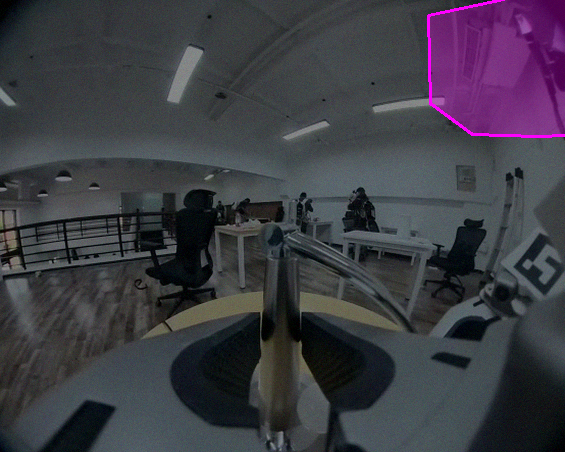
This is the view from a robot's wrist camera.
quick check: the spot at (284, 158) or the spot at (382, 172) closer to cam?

spot at (382, 172)

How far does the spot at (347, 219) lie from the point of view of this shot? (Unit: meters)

3.48

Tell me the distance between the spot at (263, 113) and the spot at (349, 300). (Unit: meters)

4.20

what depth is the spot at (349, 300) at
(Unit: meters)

1.63

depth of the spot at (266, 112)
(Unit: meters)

3.25

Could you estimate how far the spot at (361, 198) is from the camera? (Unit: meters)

3.20

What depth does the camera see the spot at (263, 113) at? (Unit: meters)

3.32

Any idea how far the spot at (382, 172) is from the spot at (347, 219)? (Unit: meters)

1.54

